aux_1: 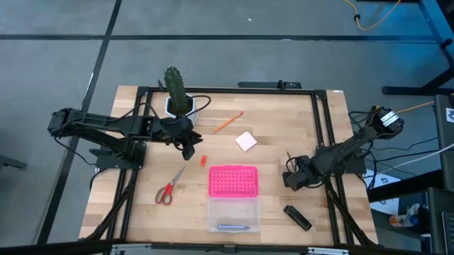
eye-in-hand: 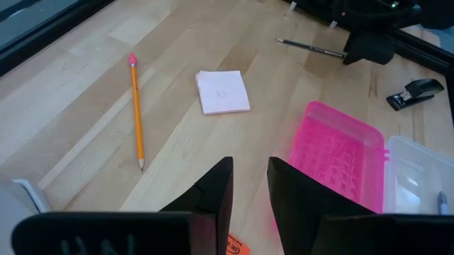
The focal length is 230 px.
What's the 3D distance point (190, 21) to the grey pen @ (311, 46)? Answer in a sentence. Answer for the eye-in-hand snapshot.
They're about 26.0 cm apart.

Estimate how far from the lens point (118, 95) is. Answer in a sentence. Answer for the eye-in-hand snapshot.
It's roughly 33.6 cm from the lens.

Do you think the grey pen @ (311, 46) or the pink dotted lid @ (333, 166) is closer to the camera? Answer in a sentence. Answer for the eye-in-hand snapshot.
The pink dotted lid sits closer.

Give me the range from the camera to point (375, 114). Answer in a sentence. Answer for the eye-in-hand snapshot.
The camera is 43.6 cm from point (375, 114).

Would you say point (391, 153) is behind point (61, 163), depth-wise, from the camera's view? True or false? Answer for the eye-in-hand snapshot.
true

